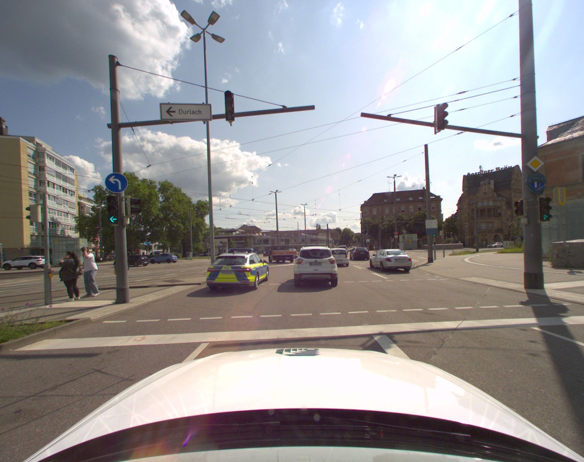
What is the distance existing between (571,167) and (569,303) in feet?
94.1

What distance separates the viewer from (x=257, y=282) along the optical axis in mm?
10625

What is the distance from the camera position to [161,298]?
8.47 m

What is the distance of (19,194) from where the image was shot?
4798cm

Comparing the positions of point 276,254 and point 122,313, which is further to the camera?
point 276,254

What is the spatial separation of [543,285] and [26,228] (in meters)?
69.4

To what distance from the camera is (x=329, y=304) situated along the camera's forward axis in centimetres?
717

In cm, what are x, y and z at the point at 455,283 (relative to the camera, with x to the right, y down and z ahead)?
(687, 221, 1095)

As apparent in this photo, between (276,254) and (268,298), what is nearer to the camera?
(268,298)

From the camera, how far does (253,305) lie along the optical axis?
7.24m

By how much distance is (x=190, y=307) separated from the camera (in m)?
7.05

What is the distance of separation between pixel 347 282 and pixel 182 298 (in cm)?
705

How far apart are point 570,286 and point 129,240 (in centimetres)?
7161

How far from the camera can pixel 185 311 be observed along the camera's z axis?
6560mm

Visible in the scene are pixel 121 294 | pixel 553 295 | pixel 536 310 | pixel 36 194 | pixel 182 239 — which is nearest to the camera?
pixel 536 310

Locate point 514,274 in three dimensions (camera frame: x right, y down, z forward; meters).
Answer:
(10.62, 2.08, 12.46)

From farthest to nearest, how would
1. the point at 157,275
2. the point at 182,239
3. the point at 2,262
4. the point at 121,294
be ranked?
the point at 182,239 > the point at 2,262 > the point at 157,275 > the point at 121,294

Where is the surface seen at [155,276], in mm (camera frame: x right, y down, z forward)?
(-9082, 2975, 17434)

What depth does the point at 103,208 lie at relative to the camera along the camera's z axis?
60318mm

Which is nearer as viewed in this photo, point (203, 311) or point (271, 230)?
point (203, 311)

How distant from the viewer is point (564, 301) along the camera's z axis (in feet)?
23.4

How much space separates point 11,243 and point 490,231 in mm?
113630

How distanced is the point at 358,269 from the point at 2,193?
207 feet
